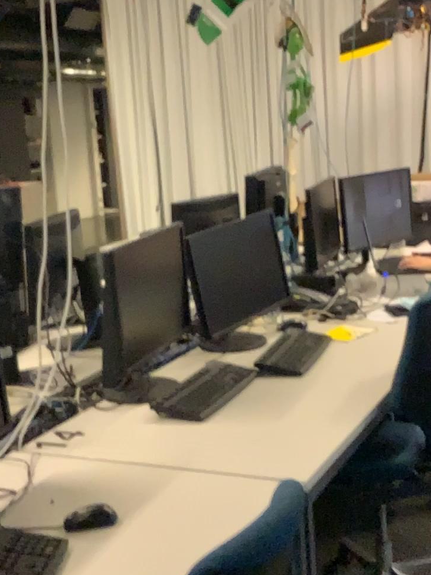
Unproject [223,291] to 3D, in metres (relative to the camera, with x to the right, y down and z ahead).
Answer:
(0.03, 0.02, 3.29)

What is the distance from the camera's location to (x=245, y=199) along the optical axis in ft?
15.3

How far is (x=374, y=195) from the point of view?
464cm

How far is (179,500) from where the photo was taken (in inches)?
82.3

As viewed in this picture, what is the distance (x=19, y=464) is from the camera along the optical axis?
2345mm

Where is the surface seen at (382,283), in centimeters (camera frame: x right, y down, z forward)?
(72, -2, 404)

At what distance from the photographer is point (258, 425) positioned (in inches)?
101

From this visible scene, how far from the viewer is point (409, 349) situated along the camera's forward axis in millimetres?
2653

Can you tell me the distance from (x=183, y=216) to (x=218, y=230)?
7.1 inches

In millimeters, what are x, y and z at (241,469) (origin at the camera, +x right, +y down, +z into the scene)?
(61, 432, 2256)

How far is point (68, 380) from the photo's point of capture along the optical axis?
9.67 ft

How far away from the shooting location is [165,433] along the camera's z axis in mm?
2522

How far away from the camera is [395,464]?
280cm
